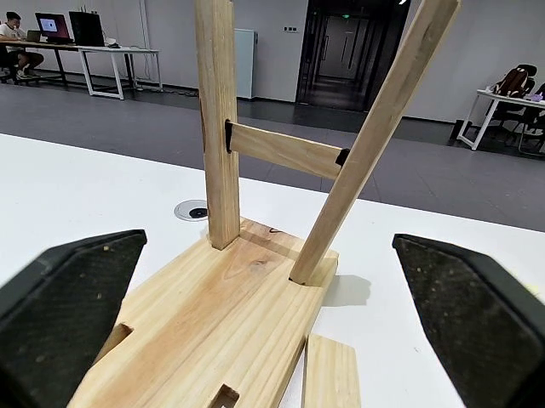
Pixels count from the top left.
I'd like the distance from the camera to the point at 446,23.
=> 13.9 centimeters
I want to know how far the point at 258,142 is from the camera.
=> 23.1 centimeters
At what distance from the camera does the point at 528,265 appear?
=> 33.6 centimeters
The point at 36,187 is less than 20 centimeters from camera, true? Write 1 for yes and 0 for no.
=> 0
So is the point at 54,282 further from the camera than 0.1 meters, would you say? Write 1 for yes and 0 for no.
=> 0
